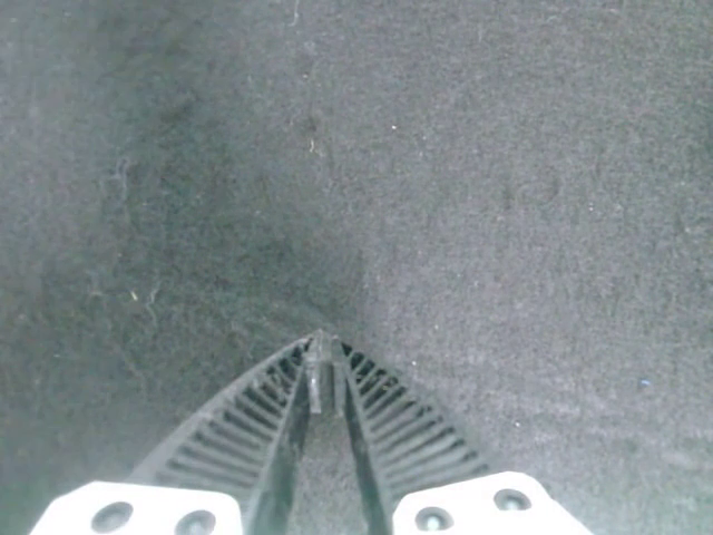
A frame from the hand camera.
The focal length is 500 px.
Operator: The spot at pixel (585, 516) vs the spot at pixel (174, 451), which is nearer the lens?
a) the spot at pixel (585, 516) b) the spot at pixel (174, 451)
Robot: b
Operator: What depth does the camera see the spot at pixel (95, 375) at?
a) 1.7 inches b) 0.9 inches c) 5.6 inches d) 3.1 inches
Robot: c
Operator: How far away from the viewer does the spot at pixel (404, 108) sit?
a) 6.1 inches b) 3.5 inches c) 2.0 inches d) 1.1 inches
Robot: a
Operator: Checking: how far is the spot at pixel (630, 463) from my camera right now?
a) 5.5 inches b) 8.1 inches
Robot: a
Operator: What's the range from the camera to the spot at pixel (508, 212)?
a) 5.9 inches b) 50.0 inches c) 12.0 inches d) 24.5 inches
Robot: a
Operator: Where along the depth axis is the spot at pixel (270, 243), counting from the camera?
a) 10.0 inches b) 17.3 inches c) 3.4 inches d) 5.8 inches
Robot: d
